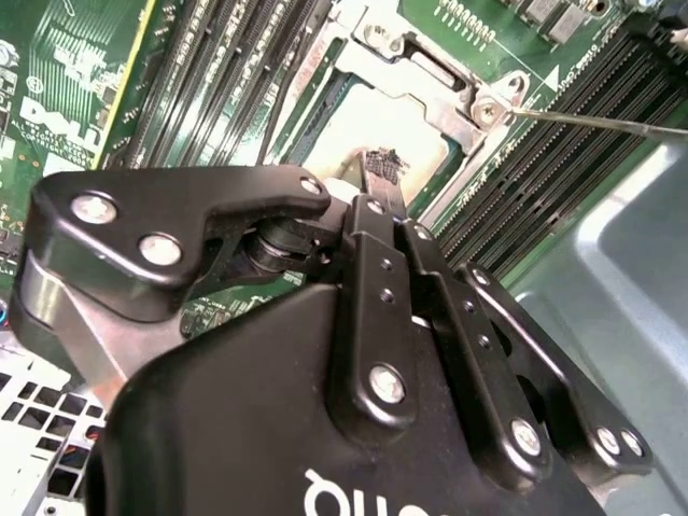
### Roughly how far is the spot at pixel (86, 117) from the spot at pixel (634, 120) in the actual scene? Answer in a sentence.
A straight line from the spot at pixel (86, 117) to the spot at pixel (634, 120) would be 197 millimeters long.

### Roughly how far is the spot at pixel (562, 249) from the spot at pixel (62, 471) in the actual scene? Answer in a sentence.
A straight line from the spot at pixel (562, 249) to the spot at pixel (62, 471) would be 257 millimeters long.

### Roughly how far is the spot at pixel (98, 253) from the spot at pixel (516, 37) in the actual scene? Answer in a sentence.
A straight line from the spot at pixel (98, 253) to the spot at pixel (516, 37) would be 139 millimeters long.

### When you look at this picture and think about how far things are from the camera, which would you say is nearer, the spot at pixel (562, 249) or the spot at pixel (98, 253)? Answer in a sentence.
Of the two, the spot at pixel (562, 249) and the spot at pixel (98, 253), the one nearest the camera is the spot at pixel (98, 253).

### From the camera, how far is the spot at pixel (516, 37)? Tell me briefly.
The spot at pixel (516, 37) sits 139 millimeters from the camera.

